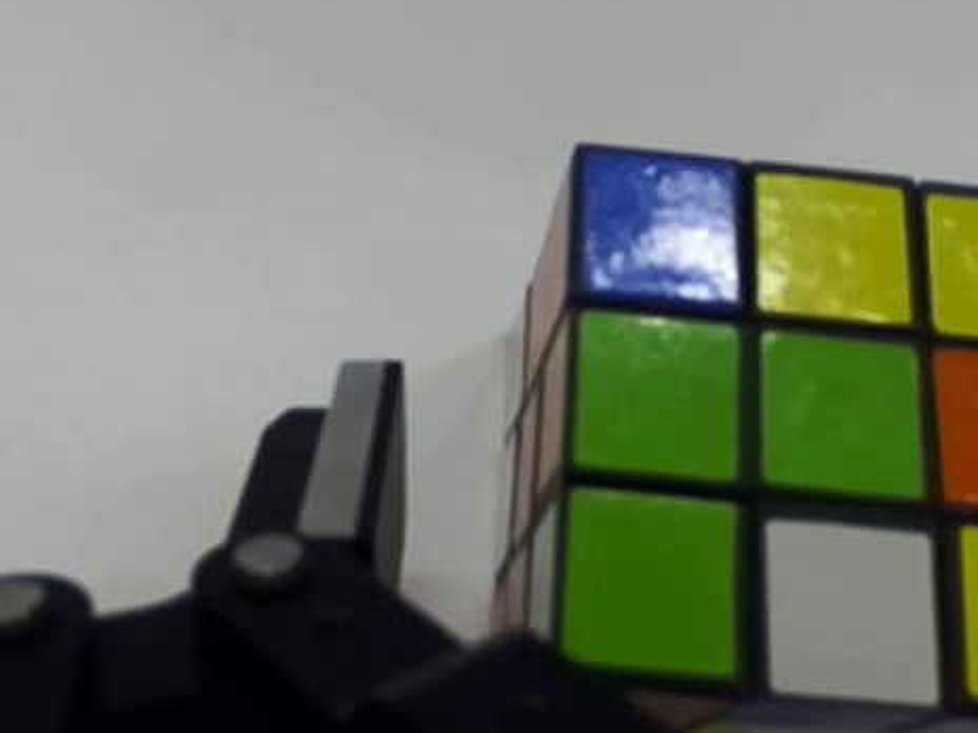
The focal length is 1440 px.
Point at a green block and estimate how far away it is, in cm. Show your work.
Location: (837, 386)
Edge pixels: (761, 414), (920, 414)
Apparent span = 920 - 761 = 159 px
Physical span ≈ 1.5 cm
Depth = focal length * physical span / apparent span = 1440 * 1.5 / 159 = 13.6 cm
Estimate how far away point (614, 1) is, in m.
0.217
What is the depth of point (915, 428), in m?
0.135
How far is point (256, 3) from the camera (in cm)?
21.0
